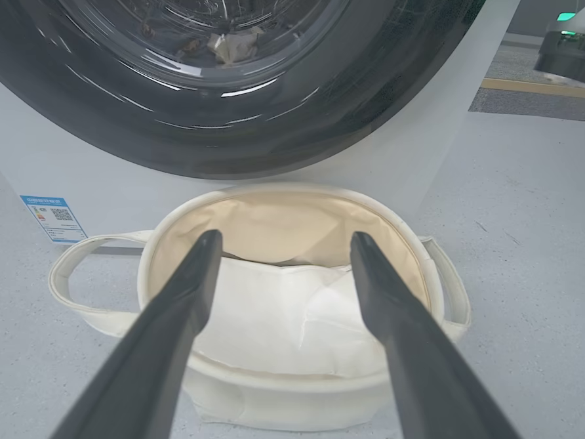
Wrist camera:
**Pixel (234, 248) farther than the clothes at (233, 46) by, in mm?**
97 mm

**For this image, determine the depth of the small blue label at (53, 217). Give it in mm.**
516 mm

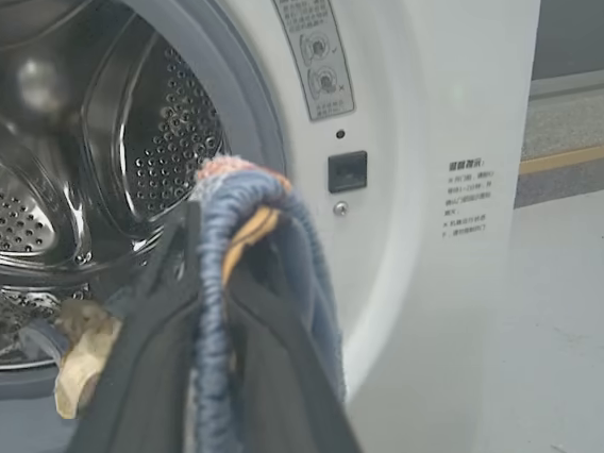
**Pixel (588, 274) farther than pixel (27, 27) by, in mm?**
510 mm

**For this image, determine the depth of pixel (582, 273). Give it in mm.**
1007 mm

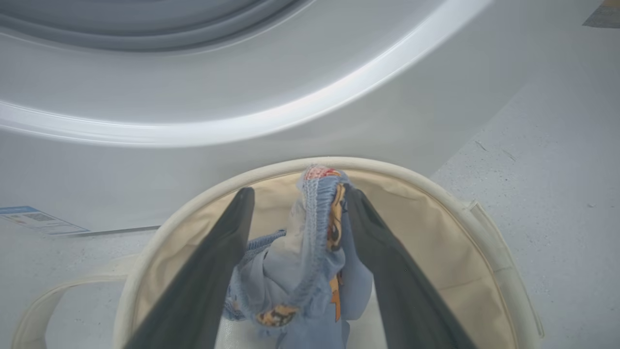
**For this image, determine the depth of pixel (398, 35). Give it in mm.**
161 mm

